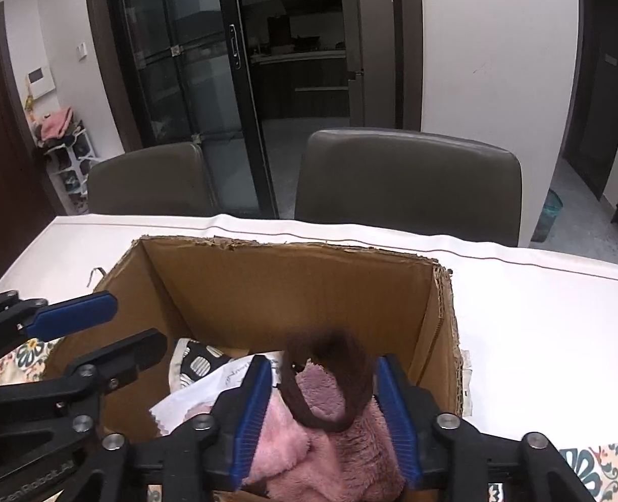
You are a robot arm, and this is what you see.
Can you tell how far pixel [553, 435] is from the camera in cm?
18.6 cm.
How far from the camera would you say pixel [156, 58] is in cm?
123.4 cm.
Check the photo: how much farther is pixel [281, 36] than pixel [294, 170] in cm?
58.4 cm.
Would you say pixel [226, 217] or pixel [365, 35] is farther from the camera?
Pixel [365, 35].
Please compute the straight-line distance between pixel [365, 35] and pixel [492, 344]. Give it in cm.
129.4 cm.
